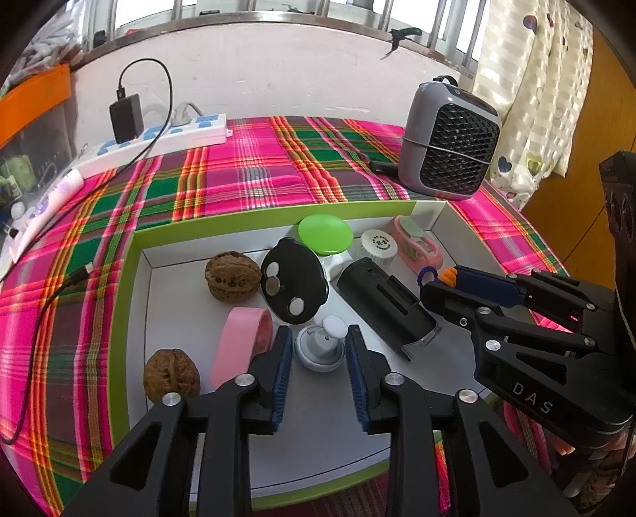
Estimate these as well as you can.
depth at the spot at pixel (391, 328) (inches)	5
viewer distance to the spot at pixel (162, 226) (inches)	5
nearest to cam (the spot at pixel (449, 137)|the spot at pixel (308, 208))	spot at pixel (308, 208)
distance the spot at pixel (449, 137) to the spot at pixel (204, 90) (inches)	17
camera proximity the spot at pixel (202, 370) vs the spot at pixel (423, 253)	spot at pixel (202, 370)
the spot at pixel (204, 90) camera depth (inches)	13
